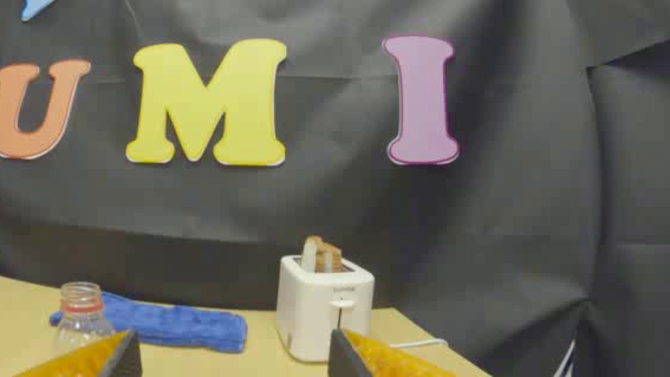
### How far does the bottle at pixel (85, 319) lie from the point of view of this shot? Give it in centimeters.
~21.0 centimeters

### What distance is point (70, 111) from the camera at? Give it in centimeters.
~77.2 centimeters

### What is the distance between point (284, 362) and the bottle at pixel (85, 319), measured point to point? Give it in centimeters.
~44.0 centimeters

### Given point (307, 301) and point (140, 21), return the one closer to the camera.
point (307, 301)

